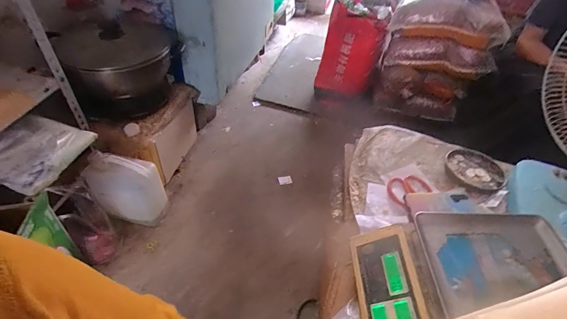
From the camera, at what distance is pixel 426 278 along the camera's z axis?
1.490ft

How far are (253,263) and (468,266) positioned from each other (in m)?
0.70

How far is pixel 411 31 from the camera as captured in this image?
4.303 ft

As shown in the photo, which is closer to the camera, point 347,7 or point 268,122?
point 347,7

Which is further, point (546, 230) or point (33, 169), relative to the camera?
point (33, 169)

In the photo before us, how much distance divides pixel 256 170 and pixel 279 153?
14.1 cm

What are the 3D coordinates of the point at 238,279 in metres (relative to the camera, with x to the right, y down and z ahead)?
(-0.142, 0.374, 0.972)

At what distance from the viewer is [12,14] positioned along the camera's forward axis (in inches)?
28.14

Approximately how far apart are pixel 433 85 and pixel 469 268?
3.865ft

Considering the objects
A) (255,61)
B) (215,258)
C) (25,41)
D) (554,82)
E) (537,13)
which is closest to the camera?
(554,82)

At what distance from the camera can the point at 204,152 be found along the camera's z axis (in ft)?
4.35

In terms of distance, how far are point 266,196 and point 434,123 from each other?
0.93 m

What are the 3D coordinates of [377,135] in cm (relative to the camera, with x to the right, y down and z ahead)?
(25.2, -6.3, 83.2)

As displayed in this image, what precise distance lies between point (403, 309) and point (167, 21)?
110.8 centimetres

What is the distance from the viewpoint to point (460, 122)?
4.968ft

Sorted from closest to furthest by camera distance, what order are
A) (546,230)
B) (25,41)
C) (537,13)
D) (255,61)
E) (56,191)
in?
(546,230) < (25,41) < (56,191) < (537,13) < (255,61)

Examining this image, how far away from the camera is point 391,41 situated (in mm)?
1399

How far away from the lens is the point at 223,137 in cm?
142.2

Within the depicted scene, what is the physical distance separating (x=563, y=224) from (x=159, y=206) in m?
1.05

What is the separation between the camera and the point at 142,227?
1084 mm

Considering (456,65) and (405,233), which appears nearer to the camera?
(405,233)

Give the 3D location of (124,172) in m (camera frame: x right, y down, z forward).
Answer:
(-0.482, 0.040, 0.943)

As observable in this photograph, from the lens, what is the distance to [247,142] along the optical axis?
1.42 meters
